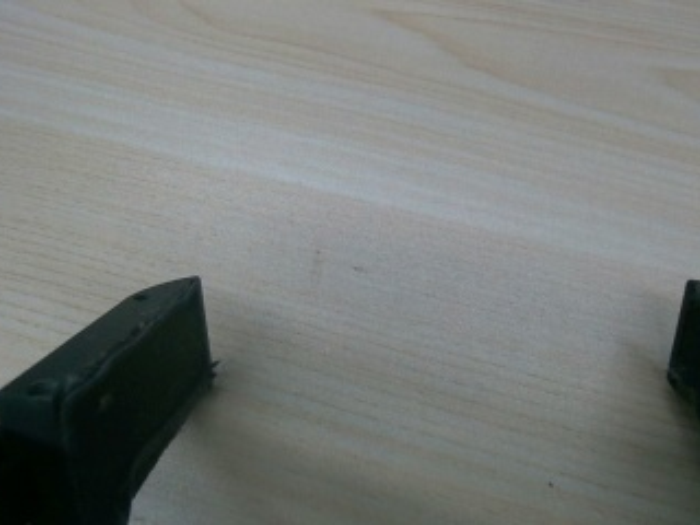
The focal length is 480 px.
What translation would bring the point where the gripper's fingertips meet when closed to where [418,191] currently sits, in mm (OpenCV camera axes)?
(-2, -24, 5)

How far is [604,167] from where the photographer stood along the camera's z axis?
0.378 feet

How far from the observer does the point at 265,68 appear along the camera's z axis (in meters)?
0.140

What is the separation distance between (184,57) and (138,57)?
0.045 ft

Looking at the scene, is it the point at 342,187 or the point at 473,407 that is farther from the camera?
the point at 342,187

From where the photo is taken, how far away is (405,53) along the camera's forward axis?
0.138m

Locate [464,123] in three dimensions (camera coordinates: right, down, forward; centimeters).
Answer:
(3.1, -3.7, 12.5)

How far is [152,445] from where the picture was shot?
70 mm

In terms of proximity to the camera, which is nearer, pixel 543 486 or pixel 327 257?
pixel 543 486

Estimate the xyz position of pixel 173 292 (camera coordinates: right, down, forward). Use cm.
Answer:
(-2.7, 0.5, 7.8)

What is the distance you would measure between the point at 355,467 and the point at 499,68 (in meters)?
0.112

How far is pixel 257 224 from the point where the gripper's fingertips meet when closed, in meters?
0.045

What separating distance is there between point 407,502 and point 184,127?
0.107 metres

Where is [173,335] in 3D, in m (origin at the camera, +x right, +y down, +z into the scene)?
(-0.026, 0.011, 0.074)

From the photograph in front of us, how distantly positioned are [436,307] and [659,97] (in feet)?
0.295

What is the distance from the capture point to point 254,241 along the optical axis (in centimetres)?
11.4

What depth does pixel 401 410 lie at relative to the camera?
94mm

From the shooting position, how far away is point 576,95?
0.126 meters

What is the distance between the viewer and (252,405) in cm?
9.7

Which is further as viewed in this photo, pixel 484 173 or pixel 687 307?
pixel 484 173

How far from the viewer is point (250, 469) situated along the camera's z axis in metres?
0.092

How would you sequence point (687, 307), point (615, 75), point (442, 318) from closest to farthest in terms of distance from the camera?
point (687, 307), point (442, 318), point (615, 75)

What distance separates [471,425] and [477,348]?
0.016m

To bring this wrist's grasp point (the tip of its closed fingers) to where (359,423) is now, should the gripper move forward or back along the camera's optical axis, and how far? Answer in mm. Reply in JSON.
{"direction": "back", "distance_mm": 18}

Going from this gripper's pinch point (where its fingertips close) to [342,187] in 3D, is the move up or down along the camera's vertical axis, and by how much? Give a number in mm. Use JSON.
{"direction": "up", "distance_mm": 25}

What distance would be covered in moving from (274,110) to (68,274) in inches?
2.54

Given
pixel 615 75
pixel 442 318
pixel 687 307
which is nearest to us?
pixel 687 307
